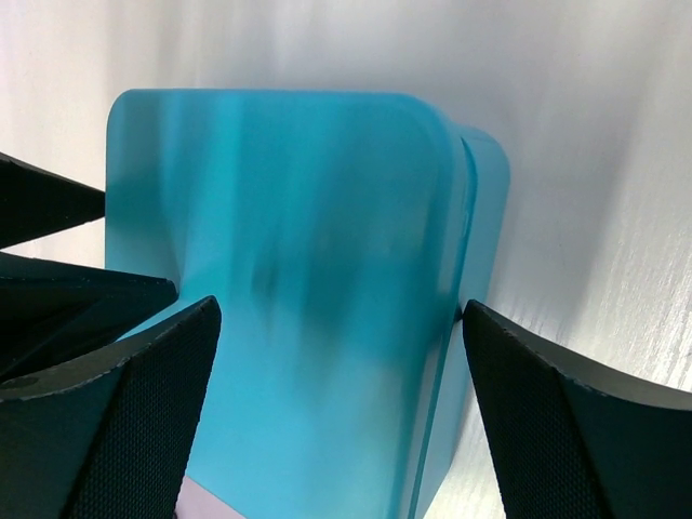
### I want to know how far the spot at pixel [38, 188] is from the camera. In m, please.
0.196 metres or so.

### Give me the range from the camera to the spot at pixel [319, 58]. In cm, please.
Its depth is about 20.4 centimetres.

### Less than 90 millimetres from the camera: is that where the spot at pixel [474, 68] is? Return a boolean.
False

